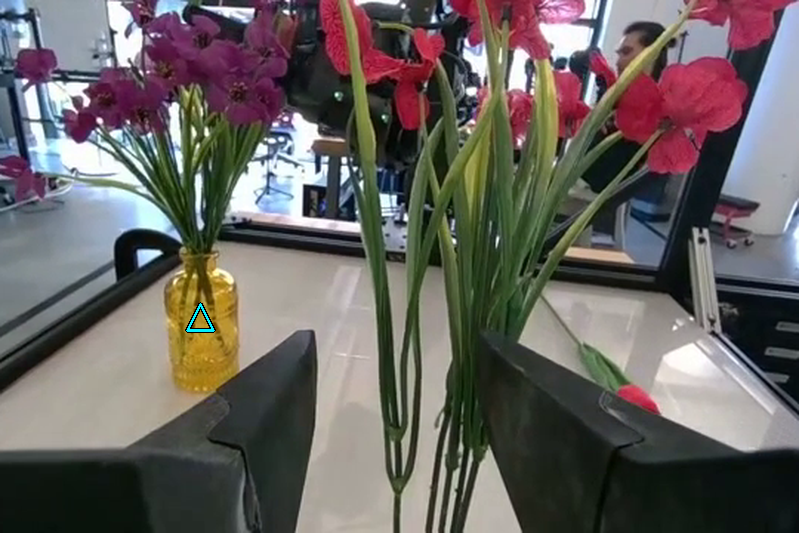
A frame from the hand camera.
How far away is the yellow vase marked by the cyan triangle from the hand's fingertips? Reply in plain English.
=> Distance from the fingertips to the yellow vase marked by the cyan triangle: 34.2 cm.
